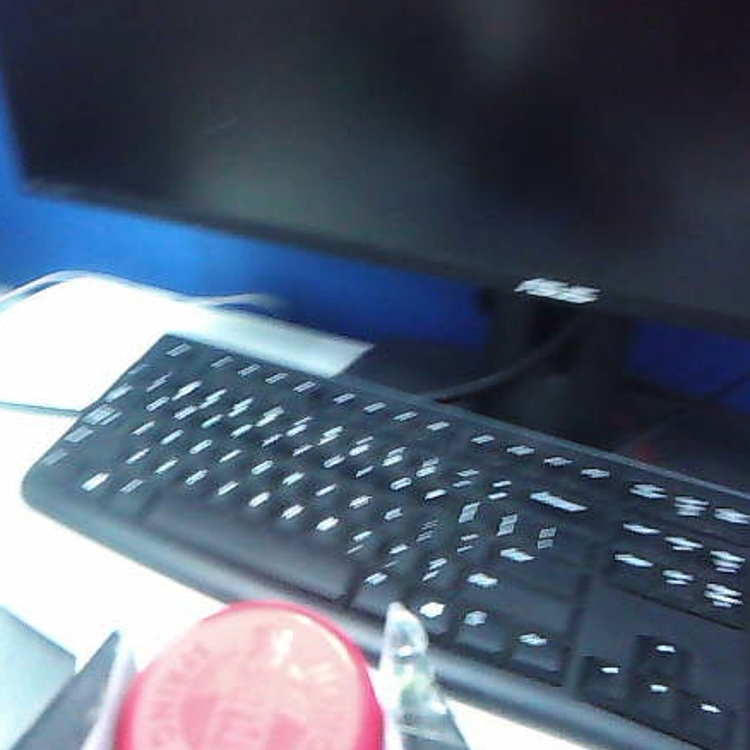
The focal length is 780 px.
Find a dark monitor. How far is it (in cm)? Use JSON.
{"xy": [619, 122], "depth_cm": 30.5}
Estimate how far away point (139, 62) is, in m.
0.379
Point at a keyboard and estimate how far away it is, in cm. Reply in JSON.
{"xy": [622, 605], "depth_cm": 34.6}
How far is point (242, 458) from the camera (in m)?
0.420
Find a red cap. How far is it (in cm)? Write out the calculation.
Pixel: (264, 678)
Edges: (137, 678), (367, 678)
Size in the image = 367 - 137 = 230 px
Actual size ≈ 2.6 cm
Distance = focal length * actual size / size in the image = 780 * 2.6 / 230 = 8.8 cm
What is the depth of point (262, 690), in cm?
8.9
